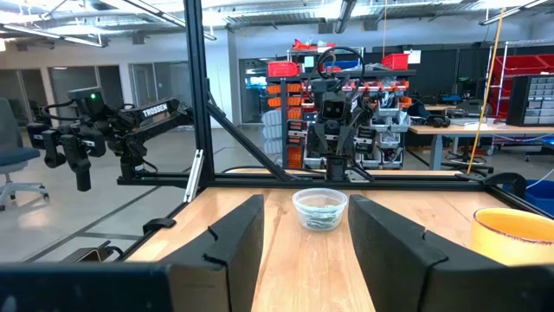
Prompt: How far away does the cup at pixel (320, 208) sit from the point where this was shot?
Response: ~0.50 metres

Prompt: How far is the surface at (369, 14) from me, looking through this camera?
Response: ~4.79 metres

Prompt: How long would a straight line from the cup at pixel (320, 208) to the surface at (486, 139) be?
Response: ~4.05 metres

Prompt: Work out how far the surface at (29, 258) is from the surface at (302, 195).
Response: ~2.42 metres

